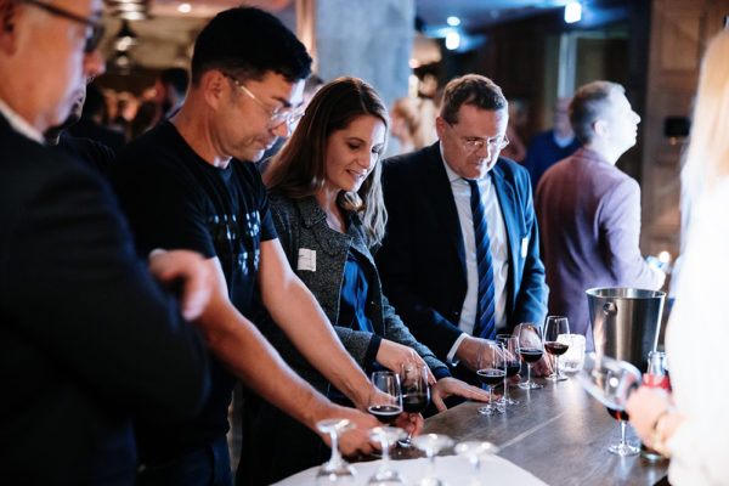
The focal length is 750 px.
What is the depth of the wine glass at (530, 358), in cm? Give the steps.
Edges: (526, 323), (532, 389)
Actual size ≈ 19.9 cm
Size in the image = √((532 − 526)² + (389 − 323)²) = 66 px
Distance from the camera = focal length × actual size ÷ size in the image = 750 × 19.9 ÷ 66 = 226.1 cm
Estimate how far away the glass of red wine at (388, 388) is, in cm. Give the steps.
Edges: (389, 371), (383, 423)
Actual size ≈ 12.1 cm
Size in the image = √((389 − 383)² + (423 − 371)²) = 52 px
Distance from the camera = focal length × actual size ÷ size in the image = 750 × 12.1 ÷ 52 = 174.5 cm
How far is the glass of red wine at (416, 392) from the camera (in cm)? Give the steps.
Edges: (413, 364), (417, 415)
Actual size ≈ 12.1 cm
Size in the image = √((417 − 413)² + (415 − 364)²) = 51 px
Distance from the camera = focal length × actual size ÷ size in the image = 750 × 12.1 ÷ 51 = 177.9 cm
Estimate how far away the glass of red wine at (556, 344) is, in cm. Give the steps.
Edges: (556, 315), (556, 381)
Actual size ≈ 20.5 cm
Size in the image = 381 − 315 = 66 px
Distance from the camera = focal length × actual size ÷ size in the image = 750 × 20.5 ÷ 66 = 233.0 cm
